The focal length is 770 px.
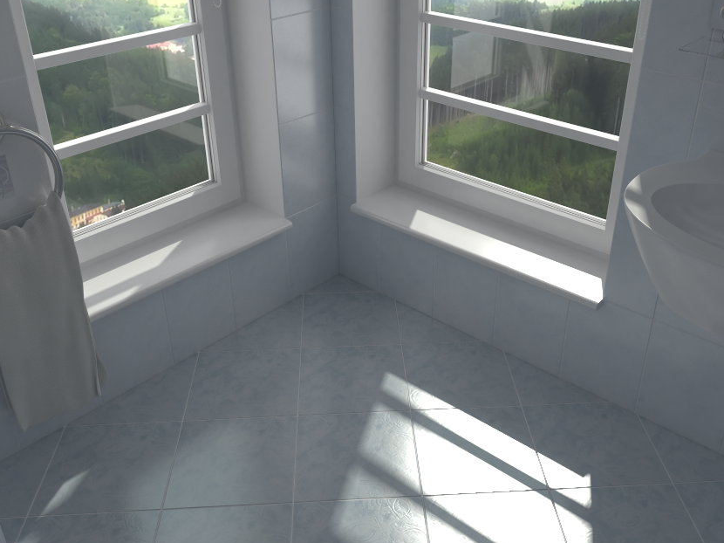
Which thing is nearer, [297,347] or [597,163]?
[597,163]

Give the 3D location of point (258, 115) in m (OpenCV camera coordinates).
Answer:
(-0.34, -0.51, 2.53)

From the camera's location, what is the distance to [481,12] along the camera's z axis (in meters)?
2.34

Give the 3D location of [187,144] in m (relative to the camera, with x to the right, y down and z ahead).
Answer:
(-0.56, -0.41, 2.50)

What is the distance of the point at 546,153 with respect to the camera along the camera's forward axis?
2375 millimetres

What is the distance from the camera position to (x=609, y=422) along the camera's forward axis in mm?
2237

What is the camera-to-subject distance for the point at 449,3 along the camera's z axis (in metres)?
2.40

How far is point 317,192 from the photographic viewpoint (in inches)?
108

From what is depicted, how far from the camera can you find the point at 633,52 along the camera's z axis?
6.70 ft

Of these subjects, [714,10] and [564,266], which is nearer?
[714,10]

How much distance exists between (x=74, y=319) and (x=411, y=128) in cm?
128

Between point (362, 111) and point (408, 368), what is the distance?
88 cm

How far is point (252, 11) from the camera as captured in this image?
2.36 meters

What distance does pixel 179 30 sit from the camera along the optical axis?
7.64ft

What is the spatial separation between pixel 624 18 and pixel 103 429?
185 cm

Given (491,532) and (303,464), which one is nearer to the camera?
(491,532)

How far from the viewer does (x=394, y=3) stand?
255 centimetres

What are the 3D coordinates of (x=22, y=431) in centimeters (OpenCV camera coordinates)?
(-94, 44, 218)

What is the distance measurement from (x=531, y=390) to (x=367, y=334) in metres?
0.59

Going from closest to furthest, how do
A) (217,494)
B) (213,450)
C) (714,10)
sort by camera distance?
(714,10), (217,494), (213,450)

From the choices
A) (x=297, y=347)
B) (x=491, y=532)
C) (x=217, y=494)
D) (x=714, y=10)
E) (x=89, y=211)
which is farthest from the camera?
(x=297, y=347)

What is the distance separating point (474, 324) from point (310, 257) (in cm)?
65

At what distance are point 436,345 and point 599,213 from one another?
0.68 meters
